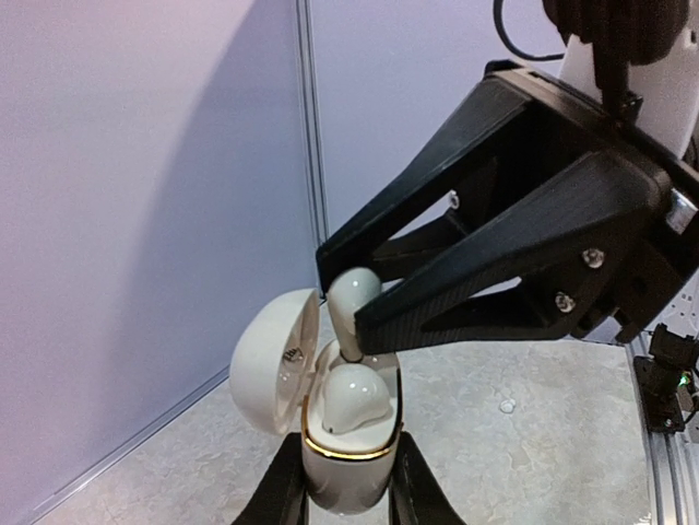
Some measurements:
Question: Edge to edge, how wide is the white earbud at (355, 391)? Reply in plain English.
Answer: Side to side, the width of the white earbud at (355, 391) is about 14 millimeters.

Question: Depth reading at the white earbud at (355, 391)? Reply in plain English.
Answer: The depth of the white earbud at (355, 391) is 75 millimeters.

